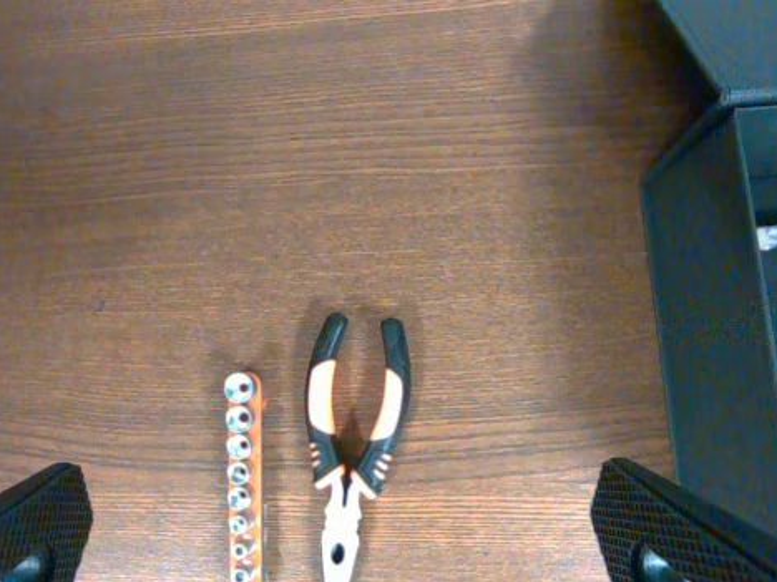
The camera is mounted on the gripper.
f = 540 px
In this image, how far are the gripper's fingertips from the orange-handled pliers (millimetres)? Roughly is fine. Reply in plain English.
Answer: The gap is 184 millimeters.
